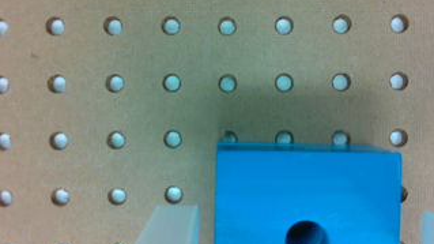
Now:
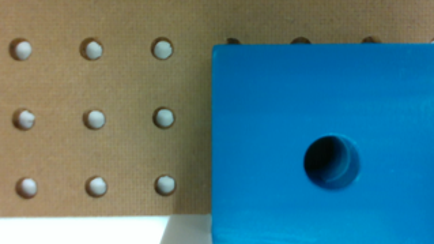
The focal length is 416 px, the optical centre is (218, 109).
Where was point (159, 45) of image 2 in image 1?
[170, 135]
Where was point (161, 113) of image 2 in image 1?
[171, 190]
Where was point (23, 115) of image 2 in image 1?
[60, 192]
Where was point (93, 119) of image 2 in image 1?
[116, 195]
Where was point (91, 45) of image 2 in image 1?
[116, 136]
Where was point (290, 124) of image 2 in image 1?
[273, 213]
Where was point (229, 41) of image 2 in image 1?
[226, 133]
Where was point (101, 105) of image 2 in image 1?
[123, 185]
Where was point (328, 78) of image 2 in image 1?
[302, 177]
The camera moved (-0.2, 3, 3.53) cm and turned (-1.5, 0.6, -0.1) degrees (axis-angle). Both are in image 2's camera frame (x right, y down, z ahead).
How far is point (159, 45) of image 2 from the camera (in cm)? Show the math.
In image 1: (170, 135)
Lens distortion: small
With the camera's turn undone = (170, 135) rotated by (1.5, -0.6, 0.1) degrees = (166, 124)
Disparity in y = 124 - 45 = 79 px
Pixels from centre = 124 - 109 = 15 px
Depth = (focal length · move down - pixels from centre · move ahead) / disparity = (416 · 3 - 15 · 3.53) / 79 = (1248 - 52.95) / 79 = 1195.05 / 79 = 15.1 cm
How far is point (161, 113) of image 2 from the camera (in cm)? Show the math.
In image 1: (171, 190)
Lens distortion: small
With the camera's turn undone = (171, 190) rotated by (1.5, -0.6, 0.1) degrees = (167, 179)
Disparity in y = 179 - 113 = 66 px
Pixels from centre = 179 - 109 = 70 px
Depth = (focal length · move down - pixels from centre · move ahead) / disparity = (416 · 3 - 70 · 3.53) / 66 = (1248 - 247.1) / 66 = 1000.9 / 66 = 15.2 cm
